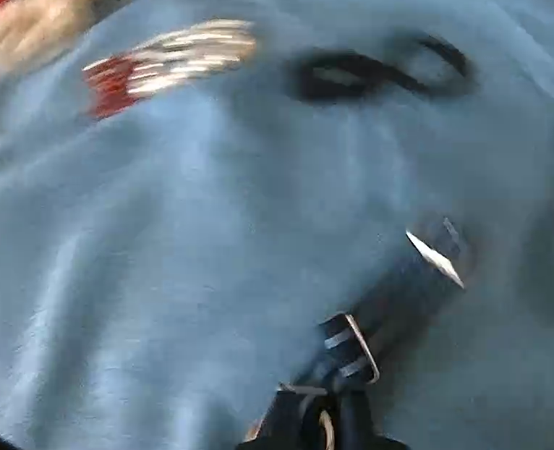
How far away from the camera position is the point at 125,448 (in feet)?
0.44

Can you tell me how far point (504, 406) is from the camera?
13.2cm

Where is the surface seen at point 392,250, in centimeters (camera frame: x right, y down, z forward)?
(4.6, 1.0, 17.3)

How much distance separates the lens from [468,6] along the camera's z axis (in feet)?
0.91

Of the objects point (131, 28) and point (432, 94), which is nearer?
point (432, 94)

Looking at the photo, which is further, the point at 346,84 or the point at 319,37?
the point at 319,37

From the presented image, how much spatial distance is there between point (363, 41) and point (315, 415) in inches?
8.76

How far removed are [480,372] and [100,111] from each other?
0.744 ft

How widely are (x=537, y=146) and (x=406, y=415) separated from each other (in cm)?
15.8

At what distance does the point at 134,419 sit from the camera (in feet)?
0.46

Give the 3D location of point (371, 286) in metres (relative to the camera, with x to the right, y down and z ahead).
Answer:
(0.036, 0.023, 0.164)

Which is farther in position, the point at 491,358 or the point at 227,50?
the point at 227,50

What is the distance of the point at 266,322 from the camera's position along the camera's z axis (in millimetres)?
158

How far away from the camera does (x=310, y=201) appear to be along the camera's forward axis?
0.620 ft

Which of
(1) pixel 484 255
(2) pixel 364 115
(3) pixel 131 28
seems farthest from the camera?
(3) pixel 131 28

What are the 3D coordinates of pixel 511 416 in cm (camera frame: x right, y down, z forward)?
(8.2, 6.5, 12.9)

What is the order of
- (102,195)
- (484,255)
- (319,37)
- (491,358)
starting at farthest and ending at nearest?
(319,37)
(102,195)
(484,255)
(491,358)

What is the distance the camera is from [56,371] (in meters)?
0.15

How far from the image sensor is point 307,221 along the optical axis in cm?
18.3

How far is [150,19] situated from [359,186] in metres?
0.21

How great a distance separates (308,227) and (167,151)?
7.8 centimetres

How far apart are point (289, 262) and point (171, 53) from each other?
15.7 cm

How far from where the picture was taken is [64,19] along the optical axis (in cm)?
27.6
